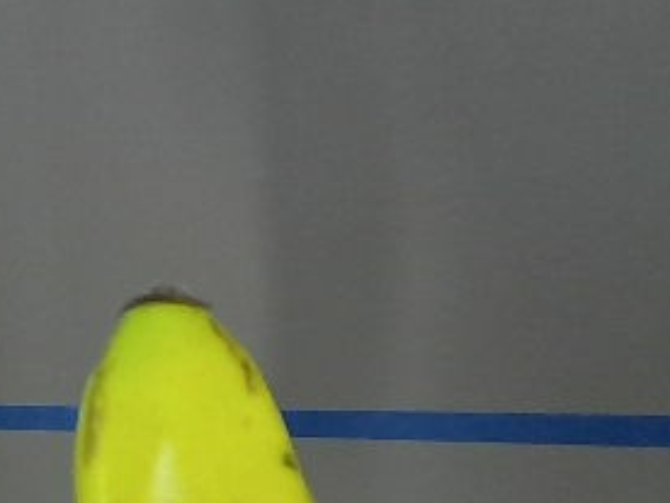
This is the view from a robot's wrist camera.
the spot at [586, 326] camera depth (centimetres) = 36.7
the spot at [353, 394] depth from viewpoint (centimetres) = 39.0
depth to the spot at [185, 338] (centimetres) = 16.8
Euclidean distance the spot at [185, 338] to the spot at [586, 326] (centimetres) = 22.3
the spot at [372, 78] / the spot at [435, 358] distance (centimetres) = 9.6
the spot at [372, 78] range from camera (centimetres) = 38.9
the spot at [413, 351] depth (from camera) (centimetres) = 38.3
